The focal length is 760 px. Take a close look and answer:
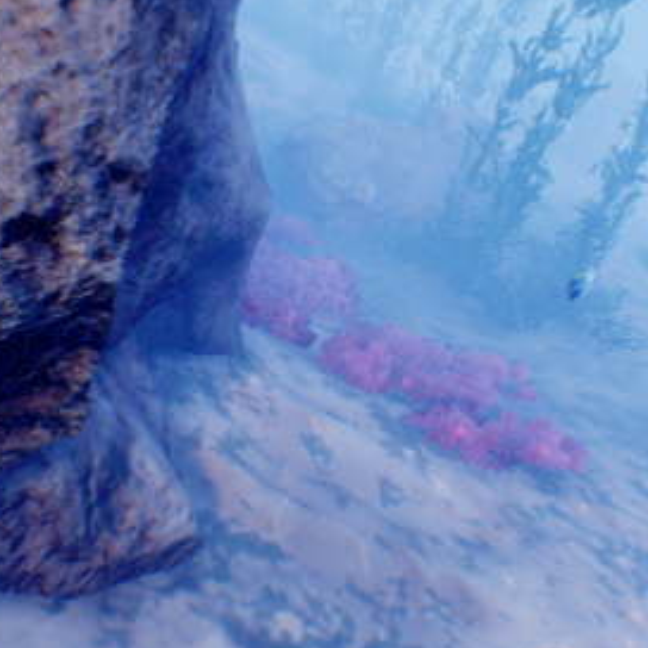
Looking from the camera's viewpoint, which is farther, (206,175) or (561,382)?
(561,382)

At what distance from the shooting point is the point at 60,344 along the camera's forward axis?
3351mm

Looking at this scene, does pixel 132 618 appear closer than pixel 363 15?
Yes

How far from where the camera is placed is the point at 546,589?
7.75 metres

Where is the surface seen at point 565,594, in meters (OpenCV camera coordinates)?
(2.42, 2.66, 7.81)

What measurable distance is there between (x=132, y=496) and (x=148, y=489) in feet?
0.46

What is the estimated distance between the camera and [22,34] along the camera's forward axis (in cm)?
277

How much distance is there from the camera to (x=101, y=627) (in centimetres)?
505

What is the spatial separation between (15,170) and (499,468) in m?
7.63

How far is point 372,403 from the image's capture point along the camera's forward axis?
978 cm

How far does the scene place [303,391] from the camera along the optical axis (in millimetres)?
8939

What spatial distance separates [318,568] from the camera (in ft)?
21.8

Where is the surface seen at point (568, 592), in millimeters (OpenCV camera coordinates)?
(2464, 2652, 7857)

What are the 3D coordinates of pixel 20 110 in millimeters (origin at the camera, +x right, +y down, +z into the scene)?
(-1128, -804, 2810)

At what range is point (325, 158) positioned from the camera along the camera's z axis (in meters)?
18.1

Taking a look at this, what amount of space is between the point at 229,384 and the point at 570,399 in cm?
757

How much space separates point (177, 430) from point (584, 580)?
4.55m

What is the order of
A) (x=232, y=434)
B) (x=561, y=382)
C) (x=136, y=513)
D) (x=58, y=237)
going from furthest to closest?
(x=561, y=382), (x=232, y=434), (x=136, y=513), (x=58, y=237)

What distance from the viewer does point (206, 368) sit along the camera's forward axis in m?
7.93

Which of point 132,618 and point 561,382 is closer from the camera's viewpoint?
point 132,618

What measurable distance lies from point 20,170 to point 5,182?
0.07 metres

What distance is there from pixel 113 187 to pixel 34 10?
2.38 ft

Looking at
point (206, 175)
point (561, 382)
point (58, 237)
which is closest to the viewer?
point (58, 237)
